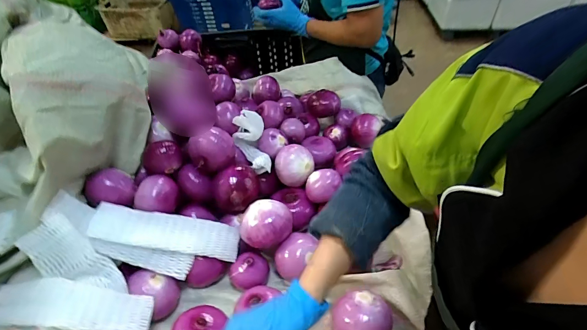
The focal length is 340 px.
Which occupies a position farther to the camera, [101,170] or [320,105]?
[320,105]

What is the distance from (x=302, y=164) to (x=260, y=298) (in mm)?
273

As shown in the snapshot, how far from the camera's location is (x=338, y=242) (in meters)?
0.416

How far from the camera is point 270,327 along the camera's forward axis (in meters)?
0.357

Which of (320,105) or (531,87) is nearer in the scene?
(531,87)

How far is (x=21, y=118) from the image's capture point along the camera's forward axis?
1.586 feet

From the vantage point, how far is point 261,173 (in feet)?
2.281

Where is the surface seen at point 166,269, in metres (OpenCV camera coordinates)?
(-0.213, 0.176, 0.576)

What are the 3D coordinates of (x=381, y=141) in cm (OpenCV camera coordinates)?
(10.8, -2.9, 42.1)

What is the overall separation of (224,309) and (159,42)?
116.6 cm

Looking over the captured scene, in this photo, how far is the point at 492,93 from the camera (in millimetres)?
263

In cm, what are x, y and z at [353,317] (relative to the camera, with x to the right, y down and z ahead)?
(9.0, 23.0, 51.7)

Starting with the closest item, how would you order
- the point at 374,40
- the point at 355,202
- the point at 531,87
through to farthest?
1. the point at 531,87
2. the point at 355,202
3. the point at 374,40

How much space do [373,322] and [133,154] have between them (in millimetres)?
509

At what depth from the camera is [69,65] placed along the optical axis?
0.535m

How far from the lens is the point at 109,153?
0.614 meters

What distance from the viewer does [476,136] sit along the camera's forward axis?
0.959ft

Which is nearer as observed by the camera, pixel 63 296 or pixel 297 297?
pixel 297 297

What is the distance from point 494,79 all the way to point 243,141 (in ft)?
1.717

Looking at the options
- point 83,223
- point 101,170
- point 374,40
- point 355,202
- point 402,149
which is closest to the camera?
point 402,149

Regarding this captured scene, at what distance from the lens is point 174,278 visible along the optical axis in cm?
57.9

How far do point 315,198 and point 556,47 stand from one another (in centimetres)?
48.7
